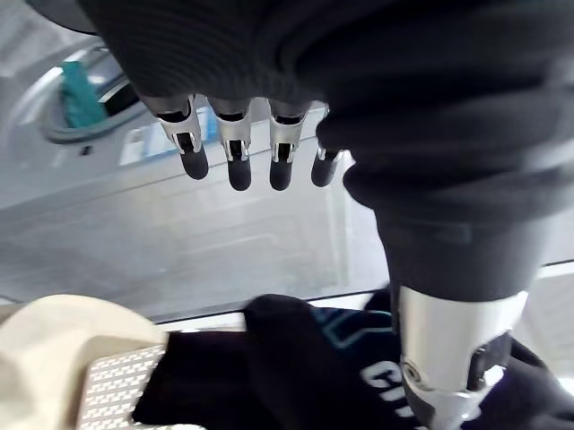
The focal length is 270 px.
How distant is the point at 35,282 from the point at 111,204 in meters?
0.360

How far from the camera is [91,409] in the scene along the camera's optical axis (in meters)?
0.301

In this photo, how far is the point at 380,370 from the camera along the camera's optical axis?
0.423 ft

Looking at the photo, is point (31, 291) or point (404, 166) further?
point (31, 291)

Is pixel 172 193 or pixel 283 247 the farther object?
pixel 283 247

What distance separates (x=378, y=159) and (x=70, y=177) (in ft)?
1.406

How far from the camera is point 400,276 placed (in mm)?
77

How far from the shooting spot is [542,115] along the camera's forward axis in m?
0.049

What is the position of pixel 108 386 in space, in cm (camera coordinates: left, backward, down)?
(21.3, -31.3, 18.7)

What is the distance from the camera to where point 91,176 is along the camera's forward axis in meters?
0.345

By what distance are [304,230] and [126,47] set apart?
0.419 metres

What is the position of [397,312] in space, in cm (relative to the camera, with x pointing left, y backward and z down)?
(-3.4, -8.8, 2.9)

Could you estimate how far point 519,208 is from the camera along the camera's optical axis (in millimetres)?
58

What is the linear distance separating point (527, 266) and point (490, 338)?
0.023m

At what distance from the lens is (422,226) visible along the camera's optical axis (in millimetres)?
62

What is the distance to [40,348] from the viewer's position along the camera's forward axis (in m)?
0.301

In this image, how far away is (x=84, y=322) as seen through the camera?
346 millimetres

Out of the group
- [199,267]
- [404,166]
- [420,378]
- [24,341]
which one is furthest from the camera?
[199,267]

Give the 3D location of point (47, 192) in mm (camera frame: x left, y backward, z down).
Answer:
(324, -358, -42)

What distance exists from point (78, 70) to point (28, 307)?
18.78 inches

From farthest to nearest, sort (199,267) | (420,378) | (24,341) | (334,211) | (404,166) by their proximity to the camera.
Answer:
(199,267) > (334,211) > (24,341) > (420,378) > (404,166)

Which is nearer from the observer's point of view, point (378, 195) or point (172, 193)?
point (378, 195)

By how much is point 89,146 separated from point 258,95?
42.6 cm
